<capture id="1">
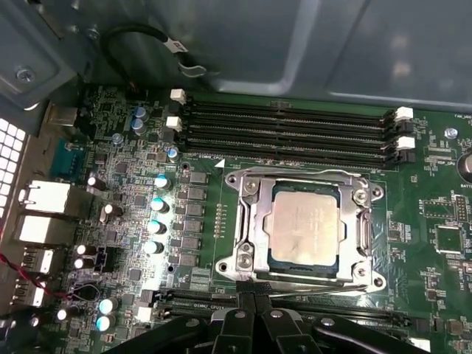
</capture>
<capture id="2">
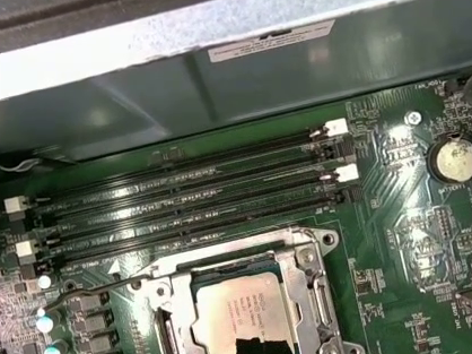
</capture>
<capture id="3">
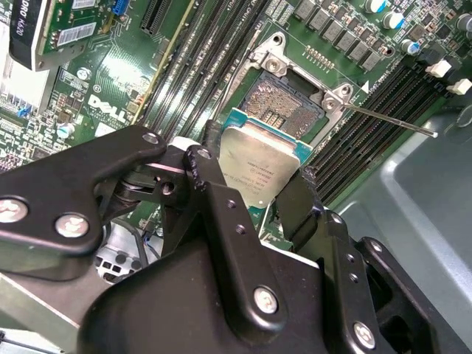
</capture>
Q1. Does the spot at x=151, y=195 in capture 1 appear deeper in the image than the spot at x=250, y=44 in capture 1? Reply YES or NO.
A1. YES

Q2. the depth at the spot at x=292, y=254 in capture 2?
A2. ~205 mm

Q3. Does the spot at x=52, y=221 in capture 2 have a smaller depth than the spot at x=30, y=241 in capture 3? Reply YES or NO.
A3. NO

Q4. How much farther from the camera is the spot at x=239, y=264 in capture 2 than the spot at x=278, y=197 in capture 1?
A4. 27 mm

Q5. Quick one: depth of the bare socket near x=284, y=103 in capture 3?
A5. ~193 mm

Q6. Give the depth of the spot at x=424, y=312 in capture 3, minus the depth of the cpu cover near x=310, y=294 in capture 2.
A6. -117 mm

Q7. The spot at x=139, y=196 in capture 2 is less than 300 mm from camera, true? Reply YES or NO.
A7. YES

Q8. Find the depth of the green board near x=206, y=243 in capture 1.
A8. ~183 mm

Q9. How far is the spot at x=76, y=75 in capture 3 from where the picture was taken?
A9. ~187 mm

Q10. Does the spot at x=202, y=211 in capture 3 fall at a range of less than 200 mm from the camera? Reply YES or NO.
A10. YES

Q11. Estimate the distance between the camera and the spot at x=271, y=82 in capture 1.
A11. ~199 mm

